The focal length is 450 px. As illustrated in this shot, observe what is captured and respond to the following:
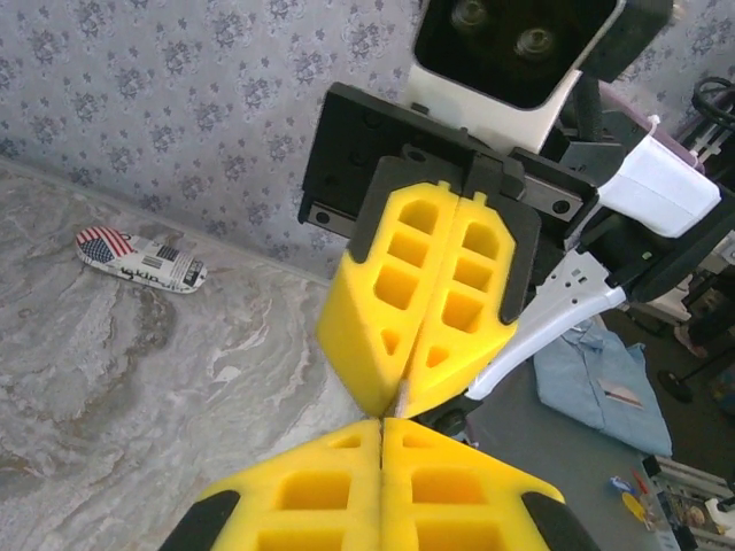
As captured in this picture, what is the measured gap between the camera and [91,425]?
45.1 centimetres

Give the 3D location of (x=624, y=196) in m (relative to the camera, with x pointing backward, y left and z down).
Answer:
(-0.335, -0.188, -0.059)

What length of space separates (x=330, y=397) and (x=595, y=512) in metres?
0.43

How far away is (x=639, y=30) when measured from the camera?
0.362 feet

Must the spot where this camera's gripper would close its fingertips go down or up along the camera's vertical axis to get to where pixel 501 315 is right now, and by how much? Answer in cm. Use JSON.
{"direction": "up", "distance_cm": 2.5}

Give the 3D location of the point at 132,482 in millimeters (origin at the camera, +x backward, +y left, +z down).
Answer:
(-430, 232, 199)

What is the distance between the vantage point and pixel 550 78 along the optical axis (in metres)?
0.12

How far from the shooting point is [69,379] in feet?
1.55

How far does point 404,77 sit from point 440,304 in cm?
59.0

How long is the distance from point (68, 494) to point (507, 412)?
1.930 ft

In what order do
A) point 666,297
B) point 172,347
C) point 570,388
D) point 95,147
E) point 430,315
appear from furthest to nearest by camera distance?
point 666,297, point 570,388, point 95,147, point 172,347, point 430,315

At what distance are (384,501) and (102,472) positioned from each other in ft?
1.55

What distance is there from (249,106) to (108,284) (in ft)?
1.05

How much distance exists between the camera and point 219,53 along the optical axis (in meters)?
0.62

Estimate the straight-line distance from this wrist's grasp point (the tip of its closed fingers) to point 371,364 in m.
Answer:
0.02

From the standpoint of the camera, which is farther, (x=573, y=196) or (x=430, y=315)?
(x=573, y=196)

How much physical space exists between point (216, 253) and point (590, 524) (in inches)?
26.81

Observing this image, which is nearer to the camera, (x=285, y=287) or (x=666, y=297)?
(x=285, y=287)

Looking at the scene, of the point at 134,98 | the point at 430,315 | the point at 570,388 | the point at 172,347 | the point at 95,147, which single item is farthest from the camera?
the point at 570,388

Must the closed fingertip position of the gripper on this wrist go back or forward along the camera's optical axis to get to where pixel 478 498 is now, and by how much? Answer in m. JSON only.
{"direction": "back", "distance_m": 0.026}

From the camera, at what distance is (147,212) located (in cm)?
70.9

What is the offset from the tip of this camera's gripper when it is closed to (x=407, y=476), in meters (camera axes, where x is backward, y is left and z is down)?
(0.024, -0.004, -0.004)

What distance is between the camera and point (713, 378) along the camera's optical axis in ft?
9.53

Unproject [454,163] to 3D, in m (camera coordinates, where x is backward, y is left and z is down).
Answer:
(-0.147, -0.026, -0.037)

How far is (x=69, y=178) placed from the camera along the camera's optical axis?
29.58 inches

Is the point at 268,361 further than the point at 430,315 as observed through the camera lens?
Yes

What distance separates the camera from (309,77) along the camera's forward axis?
637mm
